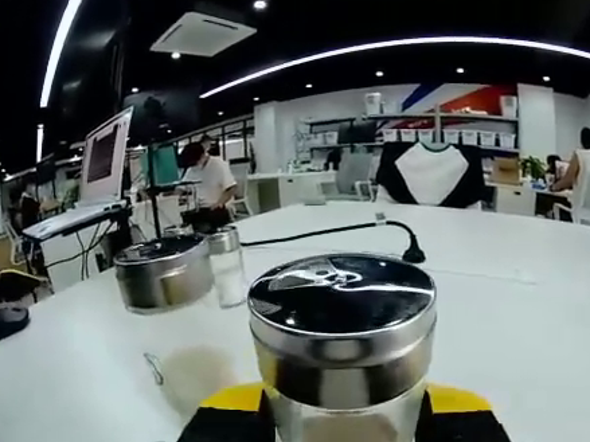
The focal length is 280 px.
<question>If you measured from the camera, would the spot at <152, 148> or the spot at <390, 144> be closer?</question>
<answer>the spot at <390, 144></answer>
<question>What distance separates the spot at <235, 315> from the camera?</question>
<answer>1.0ft</answer>
<question>Tell me how far it is between the spot at <152, 148> and the spot at <198, 173>.</question>
<answer>2.4ft</answer>
<question>What is the distance between the camera and the spot at <445, 118>?</question>
<answer>13.8ft</answer>
<question>Depth to the spot at <331, 272>, please.</question>
<answer>0.3ft</answer>
<question>What's the depth of the spot at <215, 192> in this frame?</question>
<answer>7.9ft</answer>
